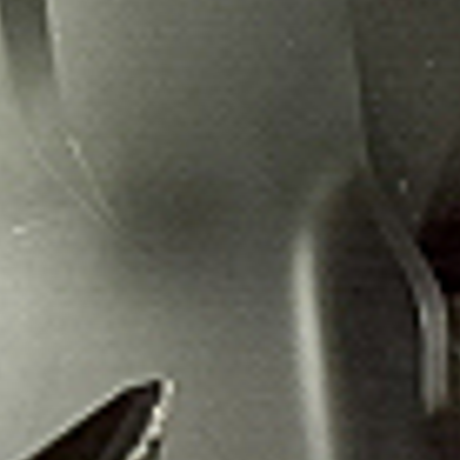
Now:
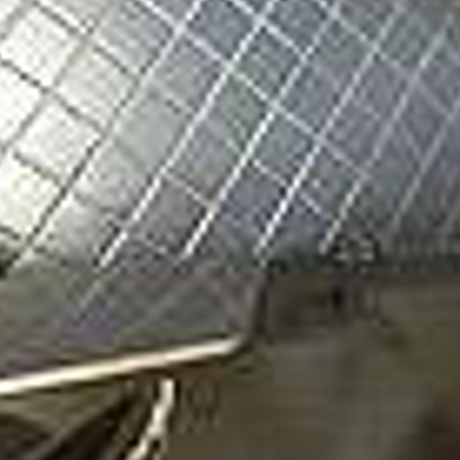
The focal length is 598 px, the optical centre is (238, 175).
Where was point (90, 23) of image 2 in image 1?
out of view
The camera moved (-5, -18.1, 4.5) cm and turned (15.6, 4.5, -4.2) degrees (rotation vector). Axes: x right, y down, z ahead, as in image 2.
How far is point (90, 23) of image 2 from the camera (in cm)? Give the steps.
Match in image 1: out of view, so can't triangulate
Depth by eye ≈ 47.4 cm
